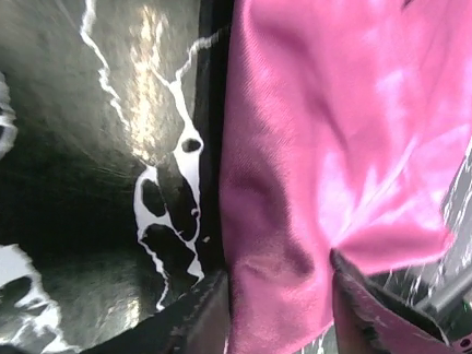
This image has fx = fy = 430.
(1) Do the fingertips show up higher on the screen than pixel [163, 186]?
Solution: no
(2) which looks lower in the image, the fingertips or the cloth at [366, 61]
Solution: the fingertips
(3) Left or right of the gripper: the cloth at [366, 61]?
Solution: right
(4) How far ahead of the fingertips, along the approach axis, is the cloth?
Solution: roughly 7.7 cm
